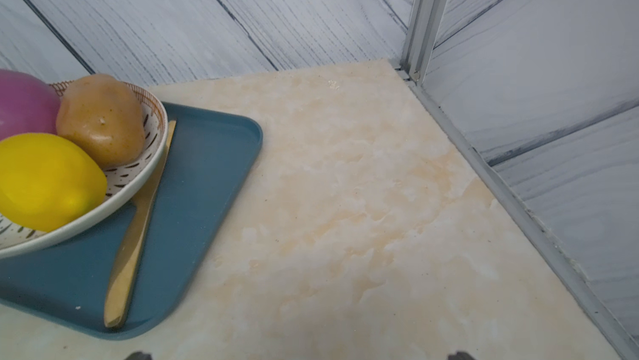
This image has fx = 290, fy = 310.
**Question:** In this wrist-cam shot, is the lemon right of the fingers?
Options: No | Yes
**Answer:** No

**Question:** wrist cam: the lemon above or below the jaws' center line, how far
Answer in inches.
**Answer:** up by 0.4 inches

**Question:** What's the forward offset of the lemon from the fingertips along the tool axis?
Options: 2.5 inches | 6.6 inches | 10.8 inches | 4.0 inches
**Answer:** 4.0 inches

